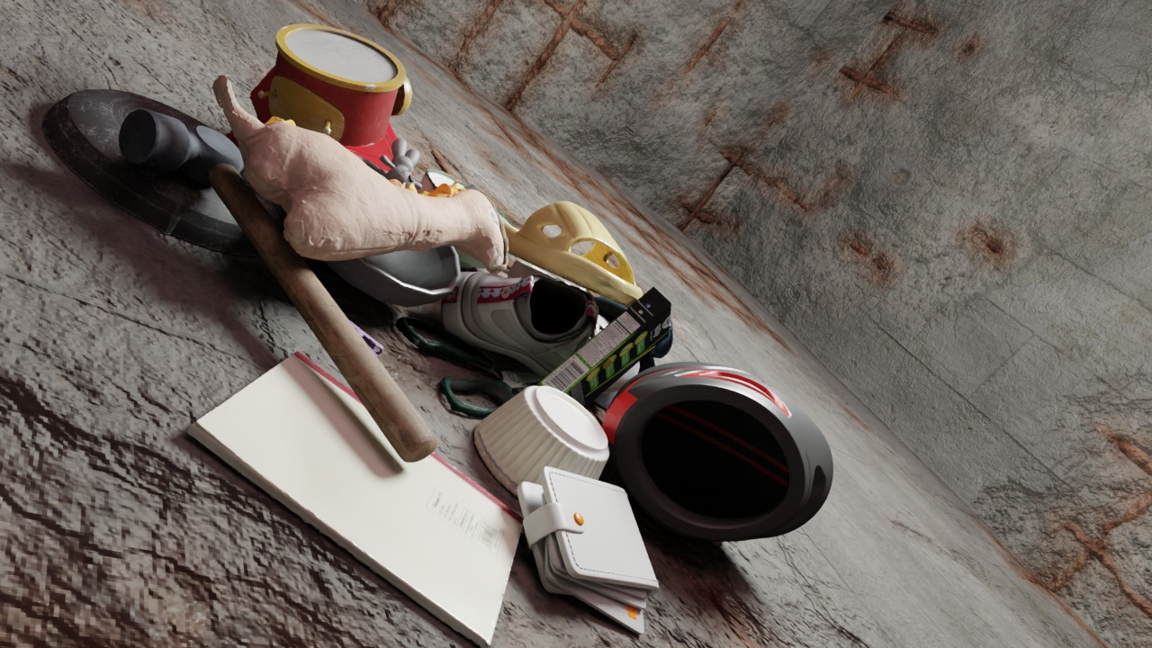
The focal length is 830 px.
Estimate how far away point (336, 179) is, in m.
0.665
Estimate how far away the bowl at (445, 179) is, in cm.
105.0
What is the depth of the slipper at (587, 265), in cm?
88.6
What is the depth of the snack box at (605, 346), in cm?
81.6
